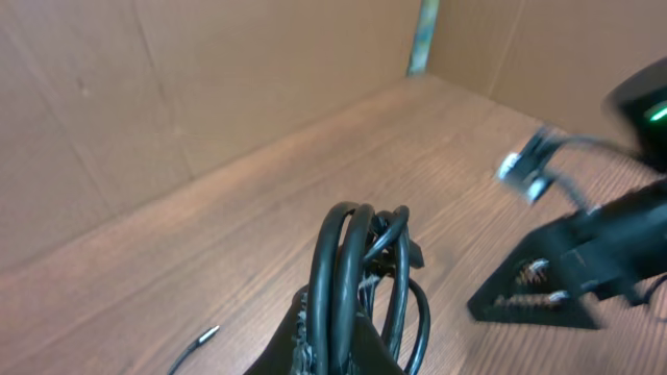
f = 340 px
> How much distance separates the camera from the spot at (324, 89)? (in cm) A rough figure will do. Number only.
79
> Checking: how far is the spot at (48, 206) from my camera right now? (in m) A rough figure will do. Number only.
0.50
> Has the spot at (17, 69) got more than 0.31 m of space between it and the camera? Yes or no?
yes
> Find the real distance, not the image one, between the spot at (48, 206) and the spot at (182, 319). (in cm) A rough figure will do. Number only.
27
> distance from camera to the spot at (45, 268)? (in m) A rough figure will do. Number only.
0.51
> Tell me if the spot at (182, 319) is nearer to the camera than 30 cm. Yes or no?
no
